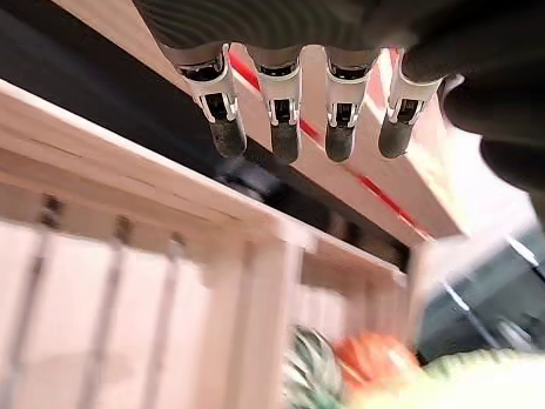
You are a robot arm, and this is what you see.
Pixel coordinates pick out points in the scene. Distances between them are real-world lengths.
The point at (62, 212) and the point at (278, 299) sit about 0.250 m from each other.
Comparing the point at (278, 299) with the point at (442, 203), the object at greater depth is the point at (442, 203).
The vector from the point at (442, 203) to the point at (410, 120) has a length of 0.534 m.
The estimated depth of the point at (62, 212) from the camera is 0.398 m.
distance from the point at (376, 292) to the point at (186, 266) is roughly 0.513 m
The point at (186, 266) sits 0.501 m from the camera.
